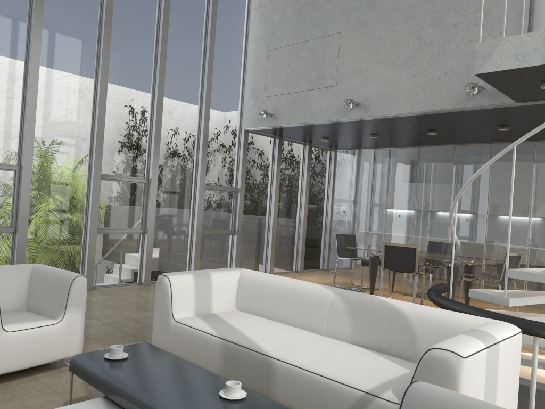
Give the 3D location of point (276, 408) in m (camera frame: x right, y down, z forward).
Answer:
(0.02, 0.94, 2.17)

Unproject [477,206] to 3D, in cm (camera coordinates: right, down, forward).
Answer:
(360, 4, 828)

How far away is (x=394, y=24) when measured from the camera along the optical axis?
6502 mm

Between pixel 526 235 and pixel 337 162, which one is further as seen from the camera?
pixel 337 162

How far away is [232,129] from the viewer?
8.46 meters

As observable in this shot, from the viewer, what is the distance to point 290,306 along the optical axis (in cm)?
383

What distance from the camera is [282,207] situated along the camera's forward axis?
9.50 m

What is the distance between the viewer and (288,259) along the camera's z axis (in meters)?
9.71

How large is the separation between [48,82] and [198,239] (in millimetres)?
3242

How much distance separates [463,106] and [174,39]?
14.7ft

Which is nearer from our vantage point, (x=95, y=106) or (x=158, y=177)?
(x=95, y=106)

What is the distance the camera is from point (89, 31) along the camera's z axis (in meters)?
6.51

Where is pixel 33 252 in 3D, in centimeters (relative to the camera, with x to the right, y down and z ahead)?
(-310, 62, 611)

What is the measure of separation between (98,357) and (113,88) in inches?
196

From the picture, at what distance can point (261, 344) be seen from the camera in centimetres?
320

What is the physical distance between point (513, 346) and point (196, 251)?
580 centimetres

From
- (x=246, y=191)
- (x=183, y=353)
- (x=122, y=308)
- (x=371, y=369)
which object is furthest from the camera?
(x=246, y=191)

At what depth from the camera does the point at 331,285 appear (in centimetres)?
842

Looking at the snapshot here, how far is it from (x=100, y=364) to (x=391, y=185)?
7786mm

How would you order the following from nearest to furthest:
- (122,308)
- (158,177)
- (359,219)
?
(122,308) < (158,177) < (359,219)

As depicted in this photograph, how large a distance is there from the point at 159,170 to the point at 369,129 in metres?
3.43

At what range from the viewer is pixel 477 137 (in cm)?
775

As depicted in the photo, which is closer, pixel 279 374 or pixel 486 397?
pixel 486 397
